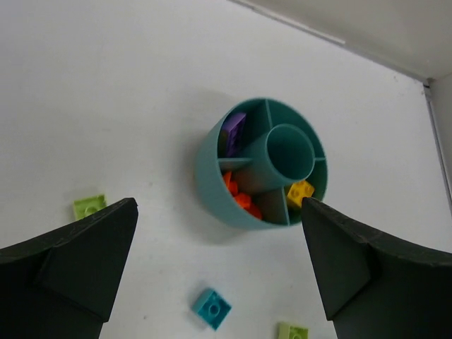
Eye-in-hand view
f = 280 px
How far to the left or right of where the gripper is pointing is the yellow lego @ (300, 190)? 9.2 centimeters right.
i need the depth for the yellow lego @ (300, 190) 32.8 centimeters.
